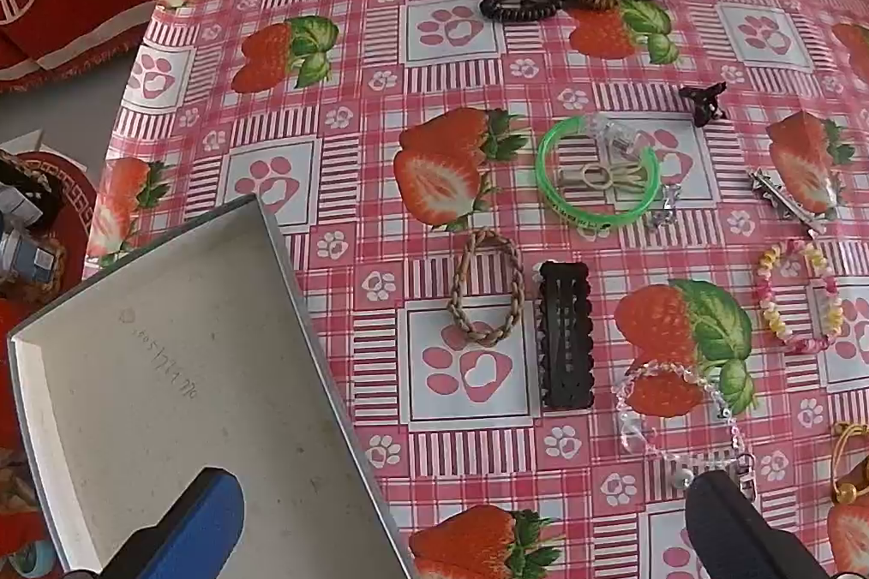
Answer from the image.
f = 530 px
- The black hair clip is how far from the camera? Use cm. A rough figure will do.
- around 29cm
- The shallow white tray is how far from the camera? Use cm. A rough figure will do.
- around 30cm
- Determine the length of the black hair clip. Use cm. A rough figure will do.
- around 8cm
